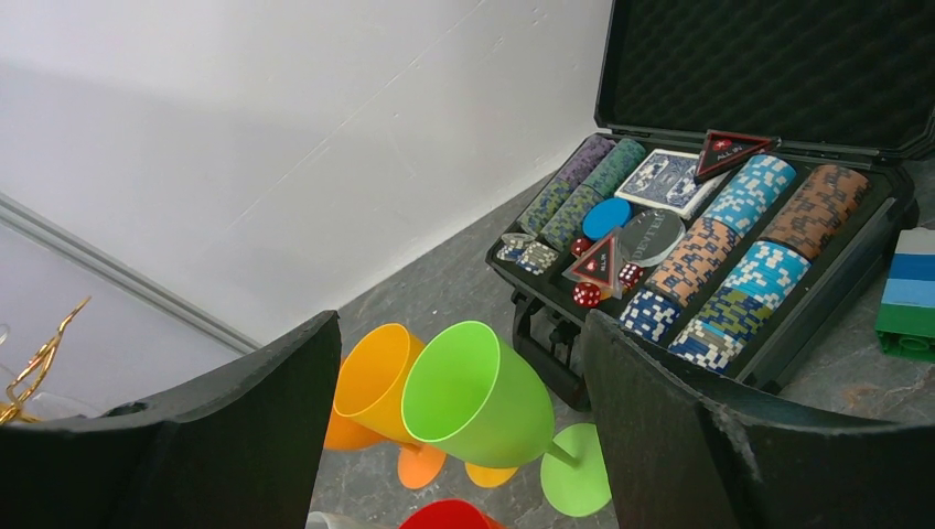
How far is it, along the gripper's heading, from the fingertips to the stem at 559,456 (millimetres)?
Answer:
37
How far do I need to slide sideways to line up with the red cup (millimetres)?
Answer:
left: 8
quick check: the stem at 559,456 left or right of the tool tip
Answer:
right
